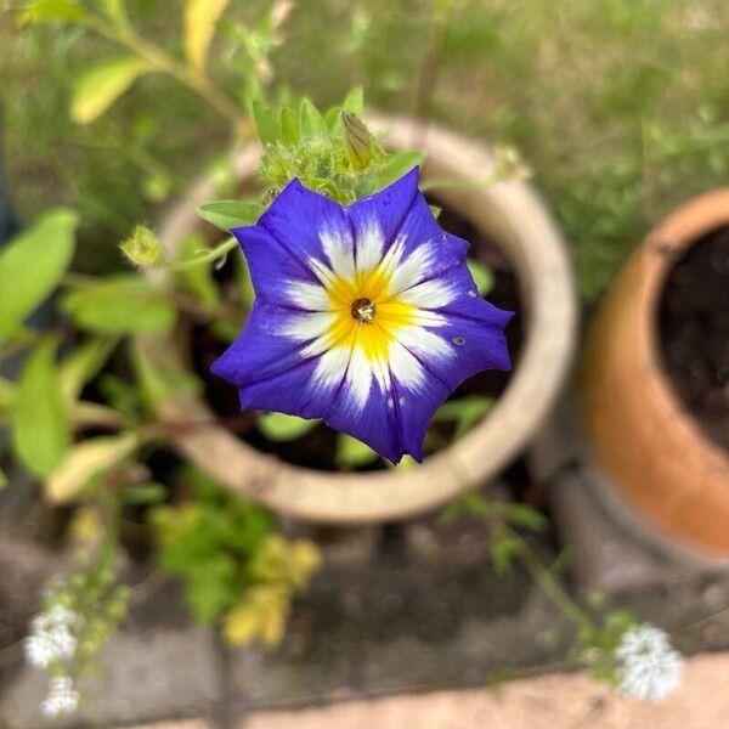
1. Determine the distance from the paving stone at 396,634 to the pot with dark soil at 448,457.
From the paving stone at 396,634 to the pot with dark soil at 448,457 it is 17.7 cm.
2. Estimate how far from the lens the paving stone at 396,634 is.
The range from the camera to the paving stone at 396,634 is 80.9 cm.
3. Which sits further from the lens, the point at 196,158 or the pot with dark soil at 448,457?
Of the pot with dark soil at 448,457 and the point at 196,158, the one with the larger depth is the point at 196,158.
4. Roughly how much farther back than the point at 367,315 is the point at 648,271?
The point at 648,271 is more remote from the camera than the point at 367,315 by 14.6 cm.
